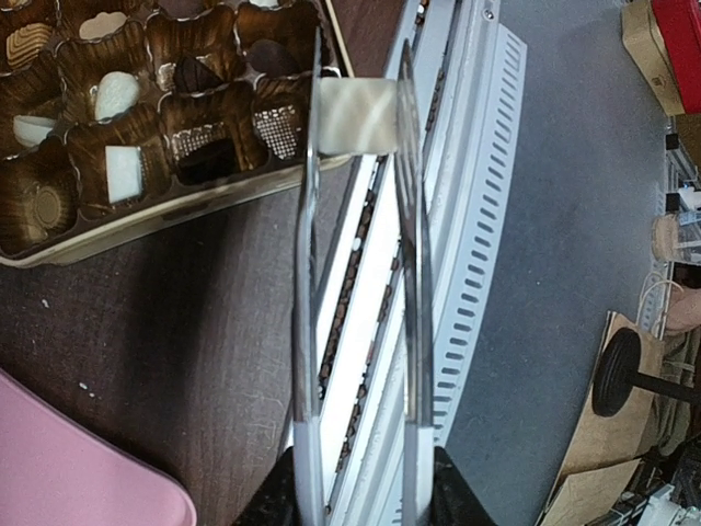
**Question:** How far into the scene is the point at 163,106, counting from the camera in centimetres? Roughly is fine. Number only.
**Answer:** 13

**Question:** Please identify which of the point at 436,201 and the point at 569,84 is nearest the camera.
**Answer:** point at 436,201

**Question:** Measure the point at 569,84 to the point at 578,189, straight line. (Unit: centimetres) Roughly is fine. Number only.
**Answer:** 12

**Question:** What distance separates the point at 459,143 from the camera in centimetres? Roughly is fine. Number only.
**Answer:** 25

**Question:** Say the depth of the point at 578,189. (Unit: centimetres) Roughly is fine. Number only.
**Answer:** 32

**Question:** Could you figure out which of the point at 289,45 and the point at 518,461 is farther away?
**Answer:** point at 518,461

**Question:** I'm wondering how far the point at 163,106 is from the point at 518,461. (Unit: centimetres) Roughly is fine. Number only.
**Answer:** 39

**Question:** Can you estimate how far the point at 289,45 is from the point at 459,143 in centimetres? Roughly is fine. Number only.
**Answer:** 14

